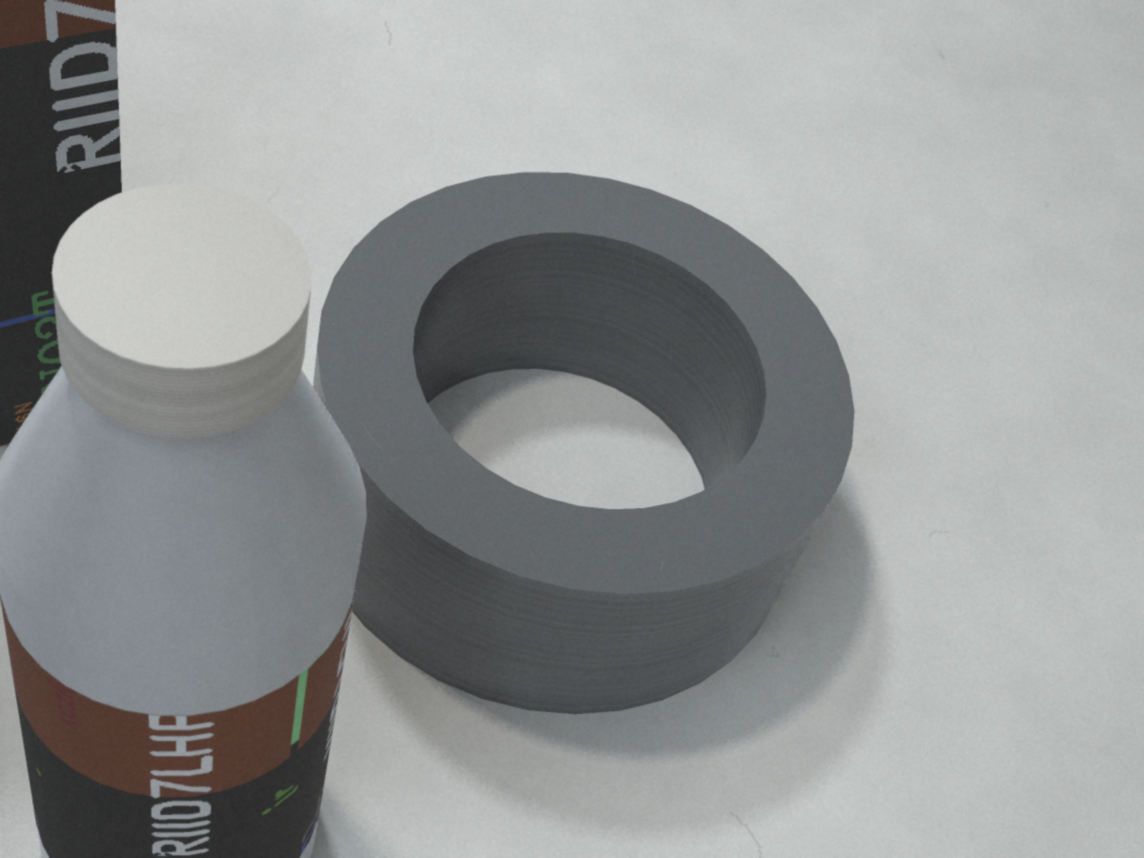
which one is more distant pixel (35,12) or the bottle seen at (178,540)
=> Pixel (35,12)
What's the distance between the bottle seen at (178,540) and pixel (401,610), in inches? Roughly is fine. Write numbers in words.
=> Five inches
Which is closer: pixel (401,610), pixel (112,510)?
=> Pixel (112,510)
